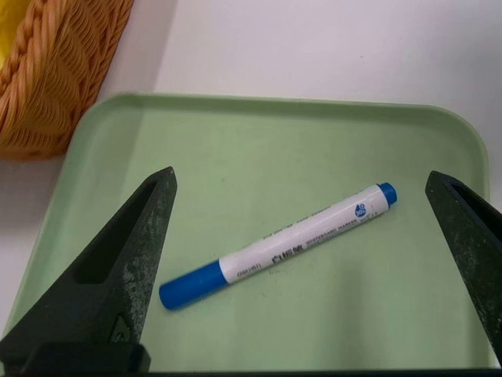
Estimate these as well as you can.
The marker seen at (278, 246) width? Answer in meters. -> roughly 0.016 meters
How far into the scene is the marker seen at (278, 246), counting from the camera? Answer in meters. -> roughly 0.187 meters
